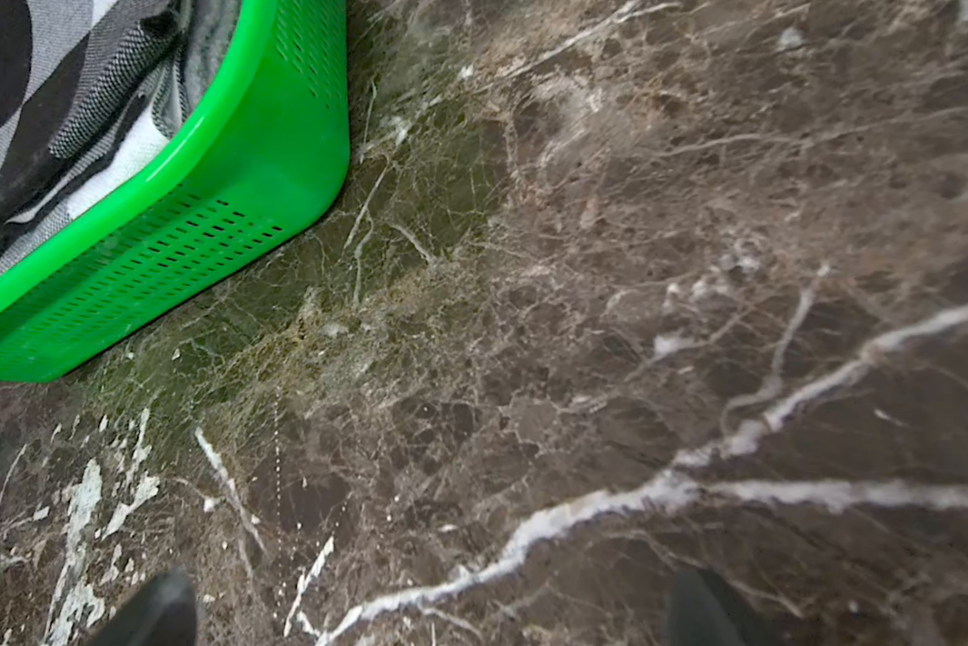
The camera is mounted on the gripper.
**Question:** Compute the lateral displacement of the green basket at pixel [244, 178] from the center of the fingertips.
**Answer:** 81mm left

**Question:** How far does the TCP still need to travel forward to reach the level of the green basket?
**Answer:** Approximately 194mm

